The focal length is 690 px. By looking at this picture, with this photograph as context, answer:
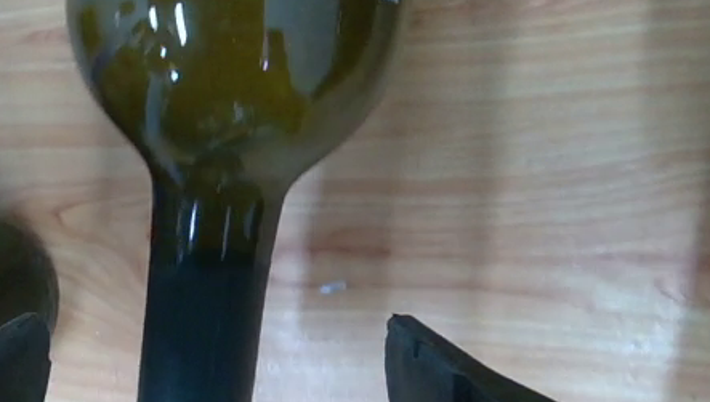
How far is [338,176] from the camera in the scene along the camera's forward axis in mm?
235

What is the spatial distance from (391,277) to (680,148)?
9.2 cm

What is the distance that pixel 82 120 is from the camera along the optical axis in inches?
9.90

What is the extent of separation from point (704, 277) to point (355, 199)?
105 mm

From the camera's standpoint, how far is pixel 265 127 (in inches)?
5.35

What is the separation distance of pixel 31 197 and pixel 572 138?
7.74 inches

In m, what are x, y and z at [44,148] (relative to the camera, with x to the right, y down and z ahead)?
(-0.121, -0.021, 0.255)

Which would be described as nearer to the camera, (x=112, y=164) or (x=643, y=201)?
(x=643, y=201)

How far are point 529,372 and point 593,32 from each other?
0.105 metres

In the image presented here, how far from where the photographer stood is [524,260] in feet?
0.741

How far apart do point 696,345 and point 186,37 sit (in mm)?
176

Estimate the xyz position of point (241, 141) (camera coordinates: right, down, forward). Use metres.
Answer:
(-0.023, -0.012, 0.137)

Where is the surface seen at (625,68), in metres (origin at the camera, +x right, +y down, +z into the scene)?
(0.077, -0.038, 0.218)

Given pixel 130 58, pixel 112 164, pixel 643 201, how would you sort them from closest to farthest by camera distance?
pixel 130 58, pixel 643 201, pixel 112 164

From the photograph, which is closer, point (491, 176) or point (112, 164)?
point (491, 176)

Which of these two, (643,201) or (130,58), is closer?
(130,58)

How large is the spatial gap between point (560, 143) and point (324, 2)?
0.118 meters

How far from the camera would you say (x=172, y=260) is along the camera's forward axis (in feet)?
0.482

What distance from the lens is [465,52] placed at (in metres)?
0.225

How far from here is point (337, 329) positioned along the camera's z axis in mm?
238

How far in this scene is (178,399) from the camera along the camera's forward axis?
15.1 centimetres

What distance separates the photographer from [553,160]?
0.730ft

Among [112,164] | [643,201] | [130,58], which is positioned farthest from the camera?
[112,164]
